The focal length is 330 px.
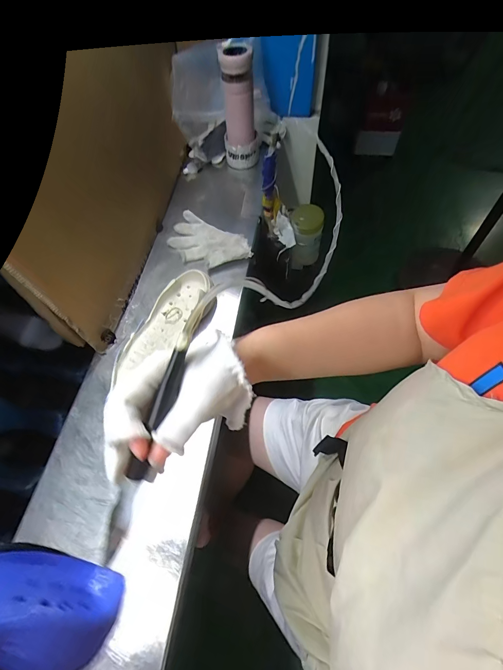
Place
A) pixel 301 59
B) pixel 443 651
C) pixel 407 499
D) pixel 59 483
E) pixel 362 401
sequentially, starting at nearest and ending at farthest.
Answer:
pixel 443 651
pixel 407 499
pixel 59 483
pixel 362 401
pixel 301 59

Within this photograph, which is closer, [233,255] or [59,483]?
[59,483]

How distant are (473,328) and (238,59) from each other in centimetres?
70.2

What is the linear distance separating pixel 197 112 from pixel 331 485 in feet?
2.667

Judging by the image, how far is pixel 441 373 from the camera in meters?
0.233

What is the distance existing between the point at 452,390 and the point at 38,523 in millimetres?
539

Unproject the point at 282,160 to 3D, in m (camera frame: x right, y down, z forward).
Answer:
(0.102, -0.572, 1.093)

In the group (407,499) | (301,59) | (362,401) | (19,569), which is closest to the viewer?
(407,499)

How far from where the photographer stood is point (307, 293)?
1.667ft

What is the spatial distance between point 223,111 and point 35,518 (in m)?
0.907

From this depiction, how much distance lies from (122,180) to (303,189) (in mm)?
682

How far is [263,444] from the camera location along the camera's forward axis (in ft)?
2.112

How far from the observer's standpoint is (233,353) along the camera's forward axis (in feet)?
0.851

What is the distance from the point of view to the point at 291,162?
3.548ft

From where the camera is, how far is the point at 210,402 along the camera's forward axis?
0.245 metres

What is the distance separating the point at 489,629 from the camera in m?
0.140

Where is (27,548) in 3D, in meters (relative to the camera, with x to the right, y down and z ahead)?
(-0.164, 0.156, 0.244)

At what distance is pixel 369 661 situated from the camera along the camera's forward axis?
0.184 meters

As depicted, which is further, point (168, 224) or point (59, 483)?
point (168, 224)

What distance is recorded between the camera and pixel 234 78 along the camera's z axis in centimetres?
70.0

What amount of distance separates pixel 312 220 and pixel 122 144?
0.435m

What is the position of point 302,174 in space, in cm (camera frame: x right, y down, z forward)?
(16.7, -52.9, 110.2)

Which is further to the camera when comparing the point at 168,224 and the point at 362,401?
the point at 168,224
